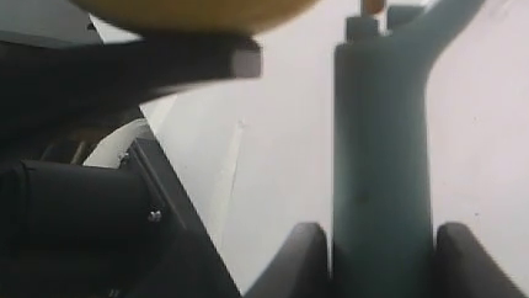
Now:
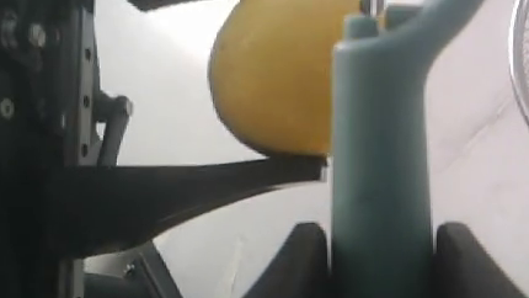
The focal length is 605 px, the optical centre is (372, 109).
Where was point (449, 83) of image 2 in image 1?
out of view
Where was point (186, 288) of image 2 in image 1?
[186, 179]
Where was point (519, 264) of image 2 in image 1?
out of view
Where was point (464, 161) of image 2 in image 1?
[502, 26]
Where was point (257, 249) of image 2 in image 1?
[258, 136]
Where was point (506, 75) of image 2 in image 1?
out of view
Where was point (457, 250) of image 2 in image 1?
on the gripper
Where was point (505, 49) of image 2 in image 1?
out of view
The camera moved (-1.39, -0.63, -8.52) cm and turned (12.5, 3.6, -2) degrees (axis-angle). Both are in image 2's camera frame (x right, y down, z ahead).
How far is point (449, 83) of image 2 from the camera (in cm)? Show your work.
Match in image 1: out of view, so can't triangulate
Depth ≈ 41.2 cm
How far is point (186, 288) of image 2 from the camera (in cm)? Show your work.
Match in image 1: (186, 179)
Lens distortion: small
With the camera's turn undone = (186, 179) rotated by (-12.5, -3.6, 2) degrees = (128, 314)
Shift in x = 128 - 186 = -58 px
Pixels from centre = 128 - 372 = -244 px
Depth = (focal length * move right - pixels from centre * move ahead) / shift = (605 * (-1.39) - (-244) * (-8.52)) / (-58) = (-840.95 - 2078.88) / (-58) = -2919.83 / (-58) = 50.3 cm
